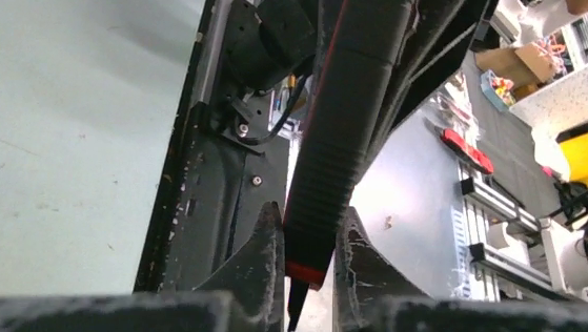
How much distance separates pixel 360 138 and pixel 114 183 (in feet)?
1.044

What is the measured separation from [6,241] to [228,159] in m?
0.204

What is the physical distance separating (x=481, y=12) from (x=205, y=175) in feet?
1.096

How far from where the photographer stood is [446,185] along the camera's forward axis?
30.01 inches

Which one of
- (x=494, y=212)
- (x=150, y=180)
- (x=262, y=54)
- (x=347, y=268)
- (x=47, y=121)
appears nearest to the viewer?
(x=347, y=268)

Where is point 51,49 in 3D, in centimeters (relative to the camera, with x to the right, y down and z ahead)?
(-20.2, -9.7, 38.6)

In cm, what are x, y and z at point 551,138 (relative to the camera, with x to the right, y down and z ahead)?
(241.4, -26.0, 407.2)

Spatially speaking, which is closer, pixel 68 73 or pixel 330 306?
pixel 68 73

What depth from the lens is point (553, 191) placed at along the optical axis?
3.839m

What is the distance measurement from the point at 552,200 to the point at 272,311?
4.273 m

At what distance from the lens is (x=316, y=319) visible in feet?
1.551

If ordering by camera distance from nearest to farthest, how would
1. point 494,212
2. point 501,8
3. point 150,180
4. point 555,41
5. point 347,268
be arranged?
point 347,268 → point 150,180 → point 494,212 → point 501,8 → point 555,41

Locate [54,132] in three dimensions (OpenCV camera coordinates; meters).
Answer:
(-0.188, -0.026, 0.364)

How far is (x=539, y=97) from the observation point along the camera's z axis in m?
3.778

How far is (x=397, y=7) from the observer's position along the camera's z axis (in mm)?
104

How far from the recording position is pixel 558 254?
0.862 m

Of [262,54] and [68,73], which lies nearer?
[68,73]

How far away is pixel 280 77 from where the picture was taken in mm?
481

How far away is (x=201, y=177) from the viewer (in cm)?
43.8

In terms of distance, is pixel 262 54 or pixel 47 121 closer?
pixel 47 121

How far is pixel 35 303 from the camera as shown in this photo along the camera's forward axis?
0.036m

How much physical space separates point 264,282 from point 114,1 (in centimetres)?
43.7

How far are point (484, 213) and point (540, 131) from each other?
3750mm
